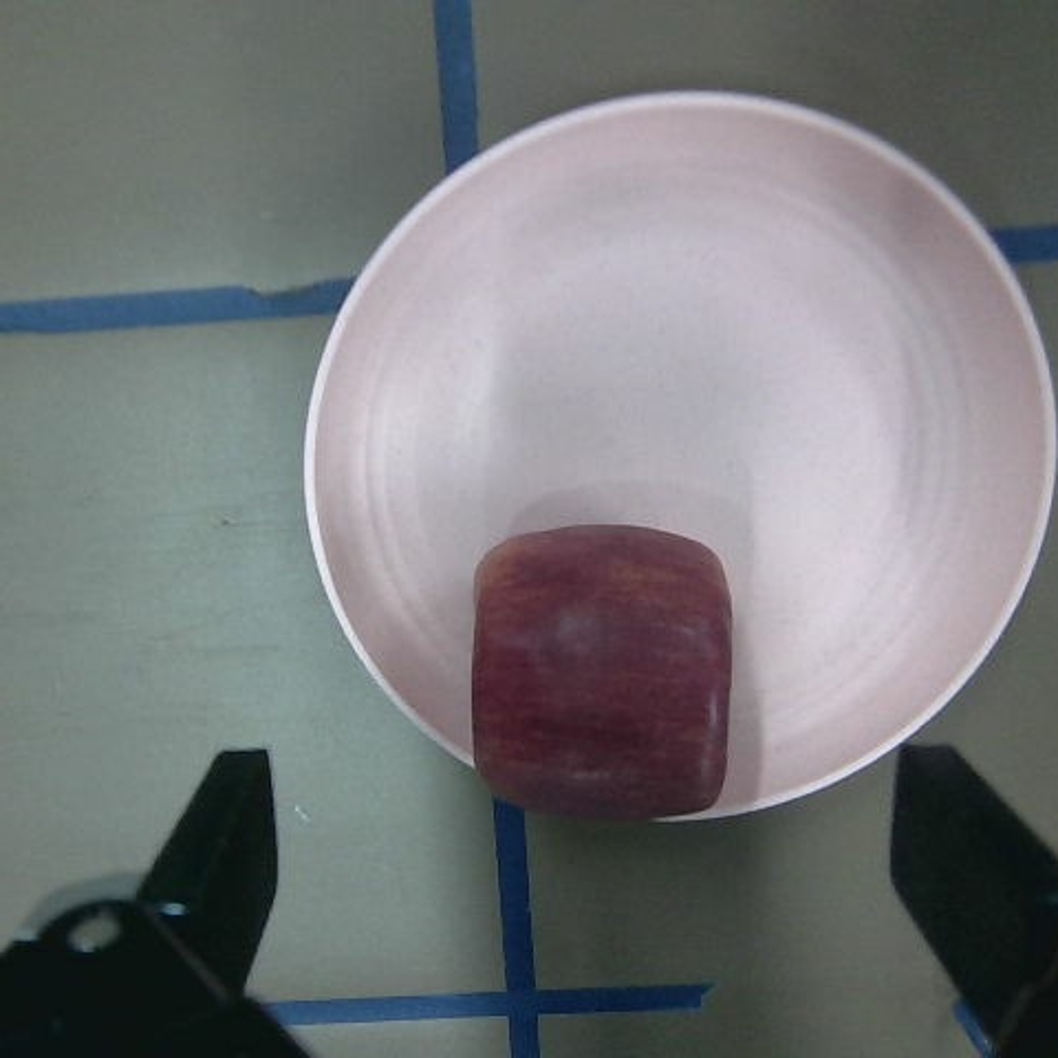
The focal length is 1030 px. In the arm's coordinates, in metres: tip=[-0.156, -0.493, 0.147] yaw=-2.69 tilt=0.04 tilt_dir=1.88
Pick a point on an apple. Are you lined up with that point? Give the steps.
Apple: at (600, 682)
Going straight down, the gripper lands at: (566, 607)
Error right in the image ≈ 0.008 m
Error up in the image ≈ -0.016 m
Image right, in the arm's axes = (cos(yaw), sin(yaw)) = (cos(-2.69), sin(-2.69)) = (-0.900, -0.436)
Image up, in the arm's axes = (-sin(yaw), cos(yaw)) = (0.436, -0.900)
Move = error right · image right + error up · image up = 0.008 · (-0.900, -0.436) + (-0.016) · (0.436, -0.900) = (-0.014, 0.011) m
Goal = tip + move = (-0.156, -0.493) + (-0.014, 0.011) = (-0.170, -0.482) m
Length of the move = √((-0.014)² + 0.011²) = 0.018 m
Lined up (within 0.02 m)? 0.018 < 0.02, so yes
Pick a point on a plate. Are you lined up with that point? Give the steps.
Plate: at (706, 318)
Going straight down, the gripper lands at: (566, 607)
Error right in the image ≈ 0.041 m
Error up in the image ≈ 0.061 m
Image right, in the arm's axes = (cos(yaw), sin(yaw)) = (cos(-2.69), sin(-2.69)) = (-0.900, -0.436)
Image up, in the arm's axes = (-sin(yaw), cos(yaw)) = (0.436, -0.900)
Move = error right · image right + error up · image up = 0.041 · (-0.900, -0.436) + 0.061 · (0.436, -0.900) = (-0.010, -0.073) m
Goal = tip + move = (-0.156, -0.493) + (-0.010, -0.073) = (-0.166, -0.566) m
Length of the move = √((-0.010)² + (-0.073)²) = 0.074 m
Lined up (within 0.02 m)? 0.074 ≥ 0.02, so no
